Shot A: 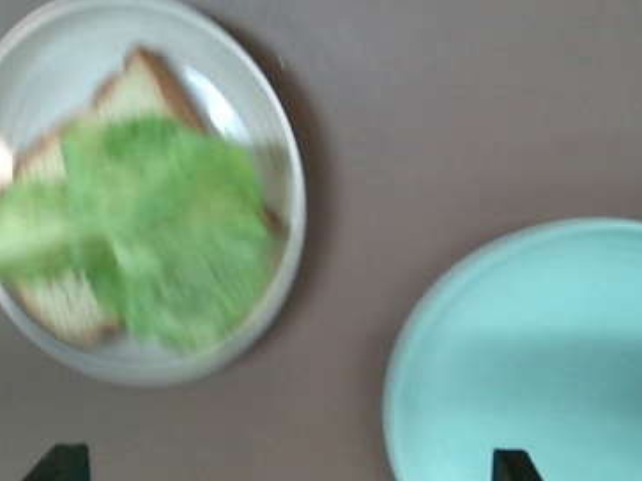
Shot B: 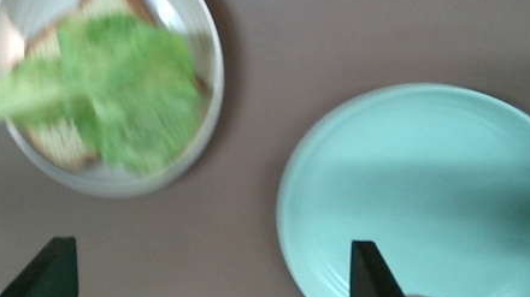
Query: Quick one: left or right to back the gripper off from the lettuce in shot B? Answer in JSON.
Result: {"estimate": "right"}
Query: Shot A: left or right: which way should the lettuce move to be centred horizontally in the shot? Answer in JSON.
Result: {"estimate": "right"}
